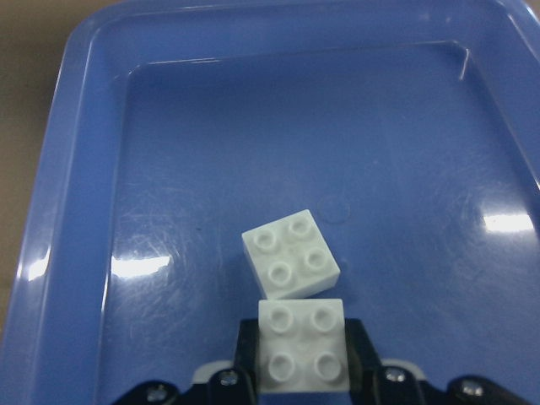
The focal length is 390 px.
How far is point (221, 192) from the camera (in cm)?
20.2
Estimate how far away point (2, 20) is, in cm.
27.4
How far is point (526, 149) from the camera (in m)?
0.209
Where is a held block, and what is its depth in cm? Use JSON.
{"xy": [301, 346], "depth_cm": 14.3}
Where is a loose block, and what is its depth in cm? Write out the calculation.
Position in the image: (290, 254)
Edge pixels: (255, 273), (326, 244)
Size in pixels = sqrt((326 - 255)**2 + (273 - 244)**2) = 77 px
Actual size ~ 3.2 cm
Distance from the camera = focal length * actual size / size in pixels = 390 * 3.2 / 77 = 16.2 cm
